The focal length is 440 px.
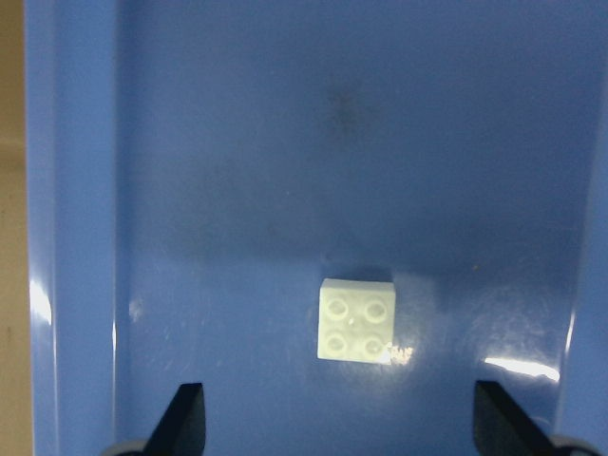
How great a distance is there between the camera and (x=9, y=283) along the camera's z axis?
242 mm

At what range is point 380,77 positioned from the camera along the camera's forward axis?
19.8 centimetres

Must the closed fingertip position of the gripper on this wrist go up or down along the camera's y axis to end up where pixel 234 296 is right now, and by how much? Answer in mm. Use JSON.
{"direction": "up", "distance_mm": 24}

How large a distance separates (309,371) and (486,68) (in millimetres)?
163

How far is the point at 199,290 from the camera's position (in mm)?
223

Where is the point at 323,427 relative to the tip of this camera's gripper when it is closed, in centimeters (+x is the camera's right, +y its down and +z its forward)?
(-0.4, 4.2, 6.2)

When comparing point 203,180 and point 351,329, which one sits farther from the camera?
point 203,180

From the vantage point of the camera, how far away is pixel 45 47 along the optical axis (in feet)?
0.61

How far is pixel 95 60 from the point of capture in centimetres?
20.5

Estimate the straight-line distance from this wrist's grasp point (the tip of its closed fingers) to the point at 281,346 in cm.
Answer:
6.5

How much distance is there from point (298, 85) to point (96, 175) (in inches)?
4.17

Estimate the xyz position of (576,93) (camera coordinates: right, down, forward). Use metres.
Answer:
(0.115, -0.058, 0.187)

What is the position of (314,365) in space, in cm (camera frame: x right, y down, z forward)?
(0.4, 6.7, 21.9)

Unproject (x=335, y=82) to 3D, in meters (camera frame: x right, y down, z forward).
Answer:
(0.013, -0.068, 0.202)

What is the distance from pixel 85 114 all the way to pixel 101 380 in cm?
13.3

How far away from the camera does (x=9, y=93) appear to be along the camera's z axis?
228 mm

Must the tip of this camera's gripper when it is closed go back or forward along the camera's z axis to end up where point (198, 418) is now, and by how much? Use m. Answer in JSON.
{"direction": "back", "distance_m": 0.022}

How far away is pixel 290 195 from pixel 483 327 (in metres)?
0.11

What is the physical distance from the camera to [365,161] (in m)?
0.20

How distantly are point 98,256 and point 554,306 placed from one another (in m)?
0.22

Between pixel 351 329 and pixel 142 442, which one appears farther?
pixel 142 442

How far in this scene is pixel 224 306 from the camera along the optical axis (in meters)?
0.22

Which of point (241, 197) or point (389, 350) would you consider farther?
point (241, 197)

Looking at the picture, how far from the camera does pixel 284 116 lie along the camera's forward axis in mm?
207

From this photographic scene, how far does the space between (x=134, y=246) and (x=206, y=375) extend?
76mm
